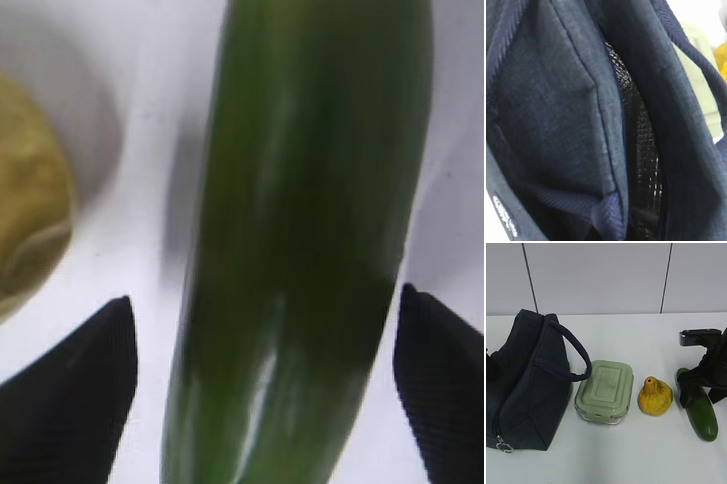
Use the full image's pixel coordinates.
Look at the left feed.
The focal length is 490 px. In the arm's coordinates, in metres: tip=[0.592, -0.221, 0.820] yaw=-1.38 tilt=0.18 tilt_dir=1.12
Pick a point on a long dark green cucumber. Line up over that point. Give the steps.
Long dark green cucumber: at (300, 222)
Going straight down, the gripper lands at: (266, 327)
Error right in the picture ≈ 0.009 m
Error up in the picture ≈ 0.032 m
Picture right, in the arm's axes = (cos(yaw), sin(yaw)) = (cos(-1.38), sin(-1.38)) = (0.190, -0.982)
Picture up, in the arm's axes = (-sin(yaw), cos(yaw)) = (0.982, 0.190)
Move = error right * picture right + error up * picture up = 0.009 * (0.190, -0.982) + 0.032 * (0.982, 0.190) = (0.033, -0.003) m
Target = tip + move = (0.592, -0.221) + (0.033, -0.003) = (0.625, -0.224) m
Distance to move = sqrt(0.033^2 + (-0.003)^2) = 0.033 m
Already lined up (within 0.02 m)? 0.033 >= 0.02, so no
